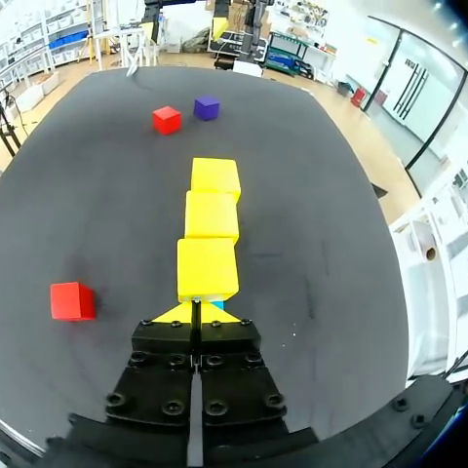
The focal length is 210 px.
If the yellow cube @ column 208, row 265 were pushed toward the right edge of the photo, would it get horizontally farther from the red cube @ column 71, row 297?
a. no b. yes
Answer: b
Looking at a transparency of this image from the side where it reads correctly, is the red cube @ column 71, row 297 to the right or left?
a. left b. right
Answer: a
A list sorted from nearest to farthest from the camera puts the purple cube @ column 208, row 106 before the yellow cube @ column 208, row 265. Is that order correct or wrong?
a. wrong b. correct
Answer: a
Does `assert z(the purple cube @ column 208, row 106) <= z(the yellow cube @ column 208, row 265)` pass, with z the distance along the camera's optical axis?
a. no b. yes
Answer: a
Does a band rising from the image's bottom edge touch the purple cube @ column 208, row 106 before it touches the red cube @ column 71, row 297?
a. yes b. no
Answer: b
If y grows downward from the top of the photo, does the yellow cube @ column 208, row 265 have a bigger y than the purple cube @ column 208, row 106?
a. yes b. no
Answer: a
